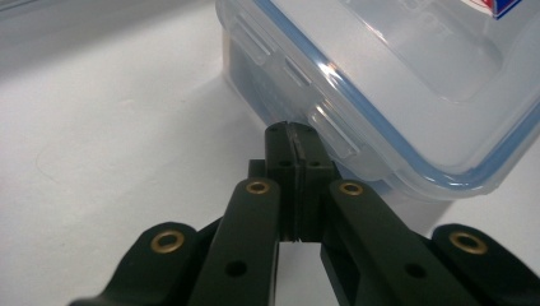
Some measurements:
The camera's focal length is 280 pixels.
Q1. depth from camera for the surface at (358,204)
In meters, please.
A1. Roughly 0.070 m.

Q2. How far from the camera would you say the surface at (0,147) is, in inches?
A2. Roughly 4.8 in.

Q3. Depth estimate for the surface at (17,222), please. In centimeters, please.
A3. Roughly 11.1 cm.

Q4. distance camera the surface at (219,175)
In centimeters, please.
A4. Roughly 13.4 cm.

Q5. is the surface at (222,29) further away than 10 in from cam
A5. No.

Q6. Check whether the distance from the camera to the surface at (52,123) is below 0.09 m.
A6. No.

